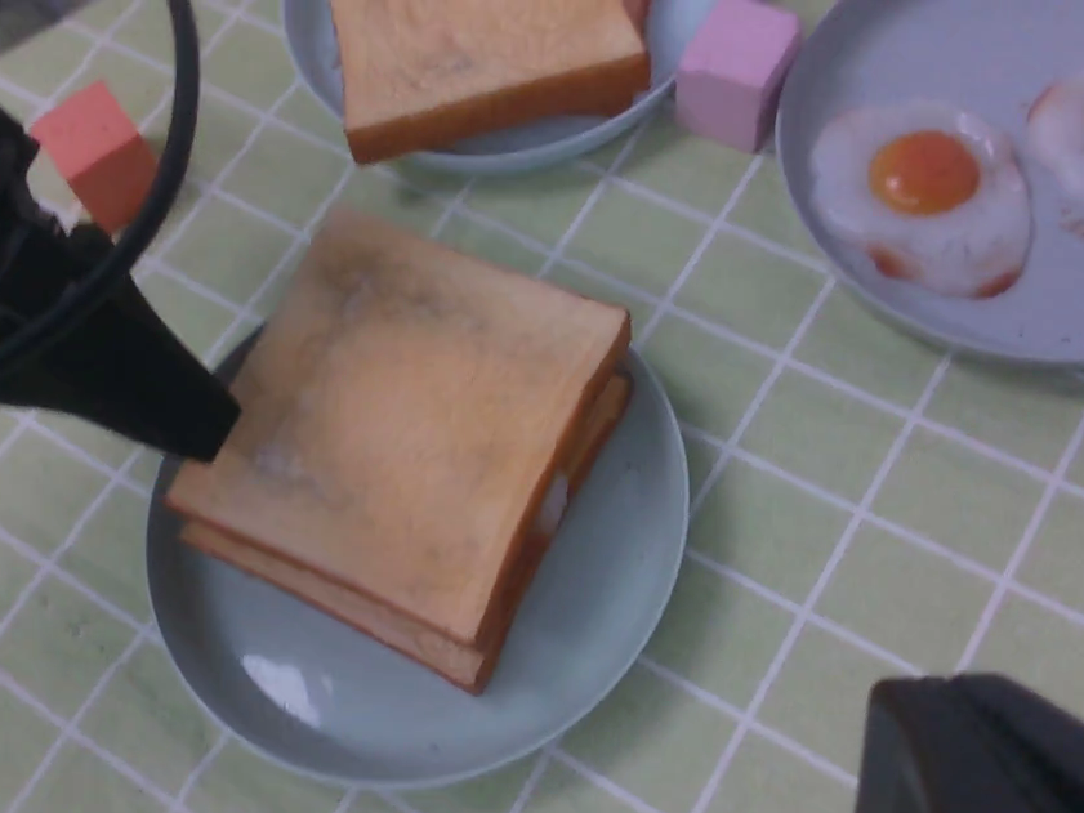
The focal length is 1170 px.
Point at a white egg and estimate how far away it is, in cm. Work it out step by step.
Location: (955, 249)
Endpoints: (812, 154), (1031, 229)
Span in the image = sqrt((1031 - 812)^2 + (229 - 154)^2) = 231 px
True span ≈ 8.1 cm
Distance from the camera = focal length * true span / span in the image = 1170 * 8.1 / 231 = 41.0 cm
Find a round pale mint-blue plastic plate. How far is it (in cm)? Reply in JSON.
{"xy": [543, 143], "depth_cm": 45.8}
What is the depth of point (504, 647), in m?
0.384
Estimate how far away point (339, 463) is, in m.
0.373
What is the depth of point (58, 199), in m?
0.496
